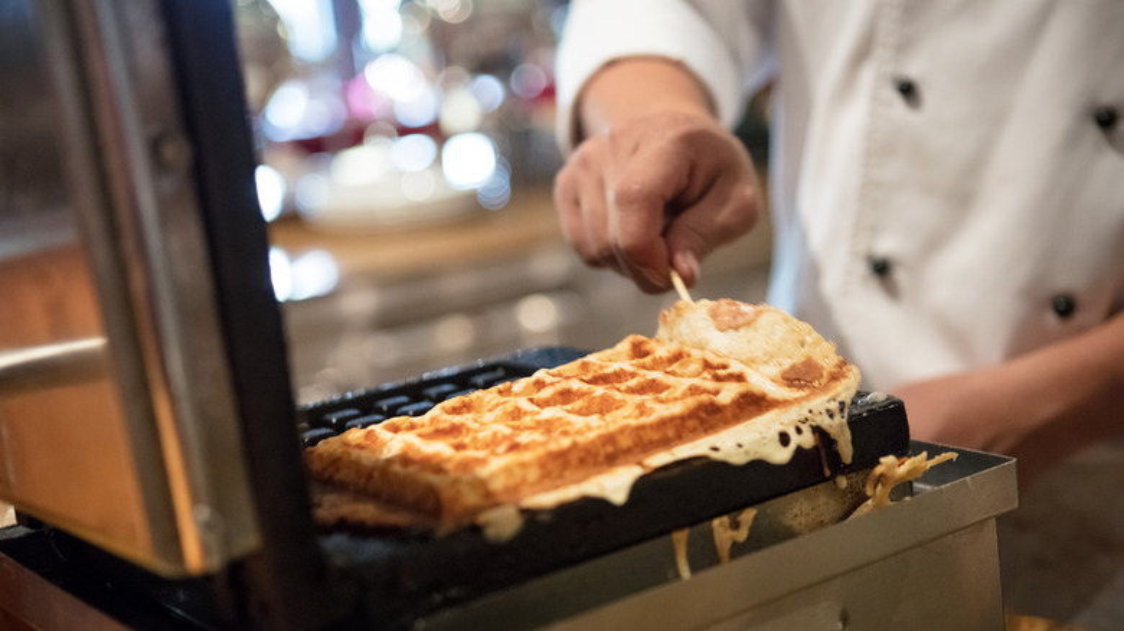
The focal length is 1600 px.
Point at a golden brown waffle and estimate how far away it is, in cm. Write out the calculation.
Location: (584, 424)
Endpoints: (316, 476), (856, 372)
Size in pixels = sqrt((856 - 316)^2 + (476 - 372)^2) = 550 px
Actual size: about 23.0 cm
Depth = focal length * actual size / size in pixels = 1600 * 23.0 / 550 = 66.9 cm
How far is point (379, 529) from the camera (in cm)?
61.9
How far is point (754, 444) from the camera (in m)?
0.66
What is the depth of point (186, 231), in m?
0.56
